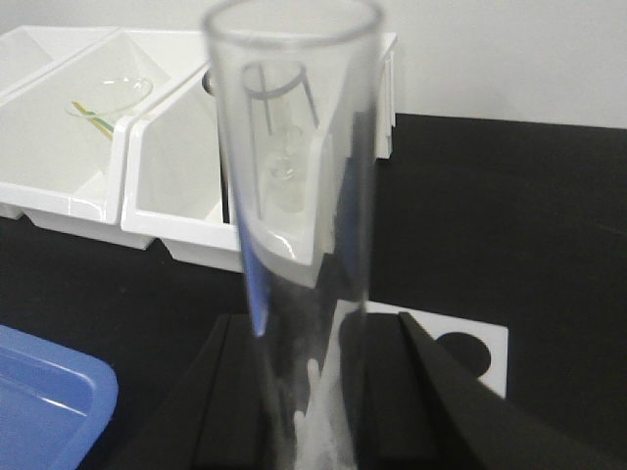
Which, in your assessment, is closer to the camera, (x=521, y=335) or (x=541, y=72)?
(x=521, y=335)

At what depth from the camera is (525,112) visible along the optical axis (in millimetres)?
492

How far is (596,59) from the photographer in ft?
1.435

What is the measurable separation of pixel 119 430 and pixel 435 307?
211 mm

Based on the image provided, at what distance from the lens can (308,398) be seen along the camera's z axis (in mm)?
87

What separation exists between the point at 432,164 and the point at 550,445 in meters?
0.404

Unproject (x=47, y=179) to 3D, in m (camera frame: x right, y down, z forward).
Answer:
(-0.248, -0.040, 0.452)

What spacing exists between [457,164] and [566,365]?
0.211 metres

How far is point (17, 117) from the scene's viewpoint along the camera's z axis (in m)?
0.417

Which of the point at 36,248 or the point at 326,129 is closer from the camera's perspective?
the point at 326,129

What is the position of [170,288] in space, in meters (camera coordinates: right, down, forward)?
(-0.109, 0.050, 0.367)

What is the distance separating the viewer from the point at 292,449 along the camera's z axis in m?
0.090

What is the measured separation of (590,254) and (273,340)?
13.28 inches

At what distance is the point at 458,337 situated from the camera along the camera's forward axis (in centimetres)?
31.1

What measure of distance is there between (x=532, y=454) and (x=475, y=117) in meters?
0.495

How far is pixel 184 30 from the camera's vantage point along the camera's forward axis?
20.00 inches

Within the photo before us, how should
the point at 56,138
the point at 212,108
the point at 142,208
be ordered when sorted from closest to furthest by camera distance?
the point at 142,208
the point at 212,108
the point at 56,138

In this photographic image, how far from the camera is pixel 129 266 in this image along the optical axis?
1.278ft

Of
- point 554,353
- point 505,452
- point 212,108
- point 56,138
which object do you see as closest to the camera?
point 505,452

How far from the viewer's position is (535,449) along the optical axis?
0.062 metres

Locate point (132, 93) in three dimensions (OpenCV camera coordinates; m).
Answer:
(-0.195, -0.138, 0.520)

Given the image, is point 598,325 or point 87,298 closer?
point 598,325

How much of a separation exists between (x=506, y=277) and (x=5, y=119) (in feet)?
1.374
